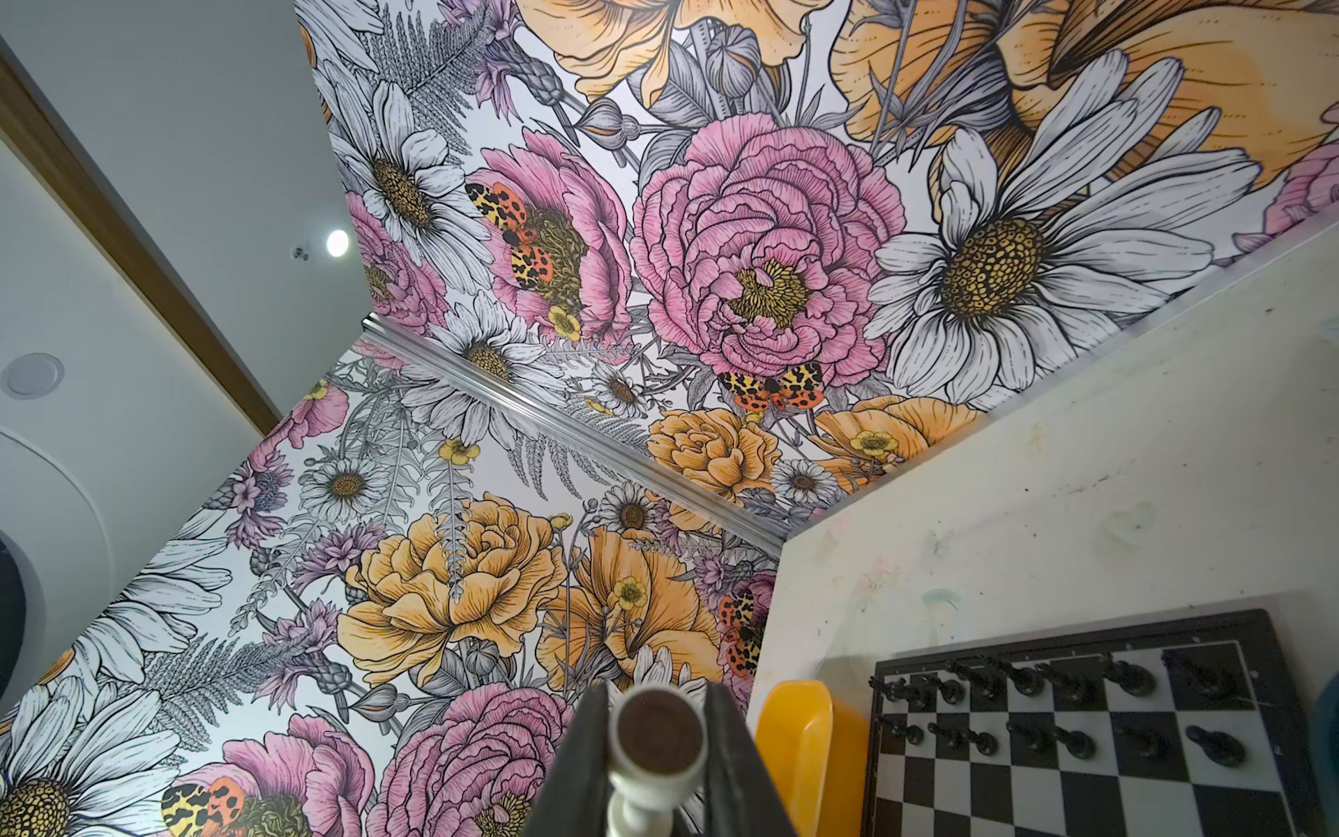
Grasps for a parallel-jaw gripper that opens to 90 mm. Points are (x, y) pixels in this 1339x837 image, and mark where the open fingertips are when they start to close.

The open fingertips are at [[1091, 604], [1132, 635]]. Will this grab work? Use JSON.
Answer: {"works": false, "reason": "misses"}

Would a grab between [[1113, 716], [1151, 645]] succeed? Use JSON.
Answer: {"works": true}

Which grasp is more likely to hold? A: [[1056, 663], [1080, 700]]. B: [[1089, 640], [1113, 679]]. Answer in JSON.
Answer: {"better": "A", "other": "misses"}

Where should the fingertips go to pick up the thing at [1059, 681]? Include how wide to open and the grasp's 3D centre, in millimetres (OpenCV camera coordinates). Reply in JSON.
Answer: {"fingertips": [[1050, 654], [1086, 711]], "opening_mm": 44, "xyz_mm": [295, 159, 335]}

